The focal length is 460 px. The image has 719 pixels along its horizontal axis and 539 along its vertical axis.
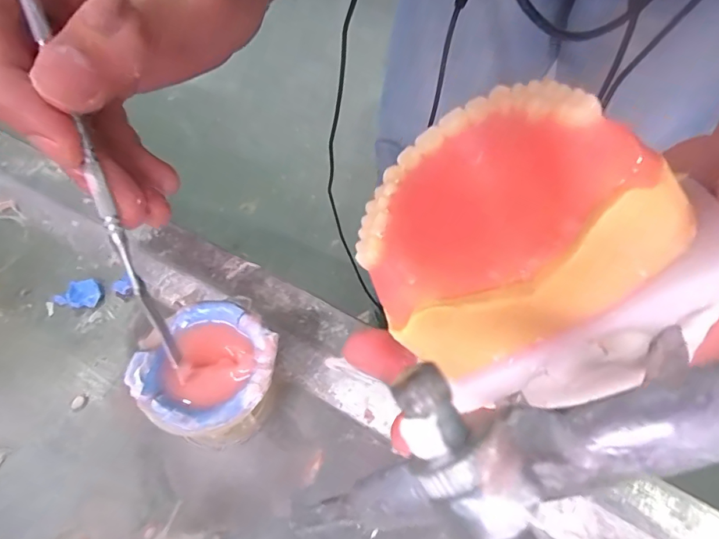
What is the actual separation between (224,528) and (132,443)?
4.7cm

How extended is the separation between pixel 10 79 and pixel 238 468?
0.141m

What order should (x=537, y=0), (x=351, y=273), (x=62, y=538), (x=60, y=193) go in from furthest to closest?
(x=351, y=273)
(x=537, y=0)
(x=60, y=193)
(x=62, y=538)

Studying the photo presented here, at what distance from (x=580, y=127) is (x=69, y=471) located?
193 millimetres

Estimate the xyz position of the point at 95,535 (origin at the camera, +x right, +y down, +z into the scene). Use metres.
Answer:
(-0.090, 0.090, 0.151)

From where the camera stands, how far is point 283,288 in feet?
0.650

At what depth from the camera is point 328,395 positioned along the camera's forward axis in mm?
180

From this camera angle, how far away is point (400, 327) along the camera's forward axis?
3.99 inches

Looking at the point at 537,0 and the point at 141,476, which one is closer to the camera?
the point at 141,476

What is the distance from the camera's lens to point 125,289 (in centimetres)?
19.9

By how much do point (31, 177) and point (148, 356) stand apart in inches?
5.99

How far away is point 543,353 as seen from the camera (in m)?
0.097

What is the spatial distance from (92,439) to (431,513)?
0.128 metres

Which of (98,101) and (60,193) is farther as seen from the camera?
(60,193)

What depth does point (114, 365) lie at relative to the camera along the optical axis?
0.184 metres

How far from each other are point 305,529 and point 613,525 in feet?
0.335

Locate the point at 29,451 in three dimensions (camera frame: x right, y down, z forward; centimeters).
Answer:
(-12.3, 6.8, 16.4)

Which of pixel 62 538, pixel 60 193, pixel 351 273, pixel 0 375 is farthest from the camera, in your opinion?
pixel 351 273

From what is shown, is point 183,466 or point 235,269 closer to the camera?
point 183,466

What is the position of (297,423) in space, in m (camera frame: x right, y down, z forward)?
(-0.024, 0.059, 0.174)

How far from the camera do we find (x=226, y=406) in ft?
0.466

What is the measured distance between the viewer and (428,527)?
6.19 inches

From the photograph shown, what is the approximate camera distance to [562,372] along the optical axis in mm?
93
